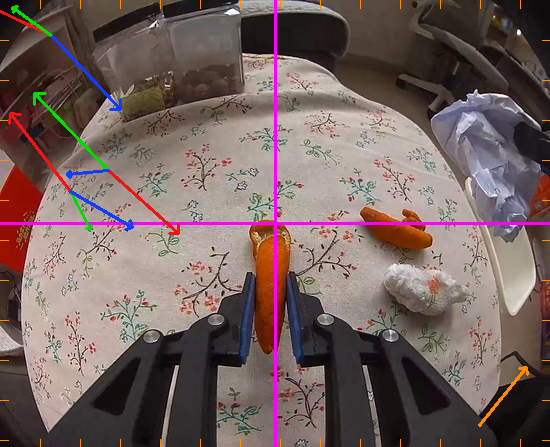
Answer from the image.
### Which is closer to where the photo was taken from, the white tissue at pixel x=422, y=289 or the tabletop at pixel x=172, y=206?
The white tissue

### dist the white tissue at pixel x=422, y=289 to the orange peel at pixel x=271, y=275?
10.7 cm

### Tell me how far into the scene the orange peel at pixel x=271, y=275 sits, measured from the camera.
11.9 cm

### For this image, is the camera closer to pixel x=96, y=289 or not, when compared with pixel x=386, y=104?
Yep

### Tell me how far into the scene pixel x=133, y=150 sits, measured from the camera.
20.4 cm

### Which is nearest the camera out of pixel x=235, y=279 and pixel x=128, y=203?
Pixel x=235, y=279

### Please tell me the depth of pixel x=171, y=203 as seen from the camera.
17.3 cm

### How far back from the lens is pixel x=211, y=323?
7.4 cm

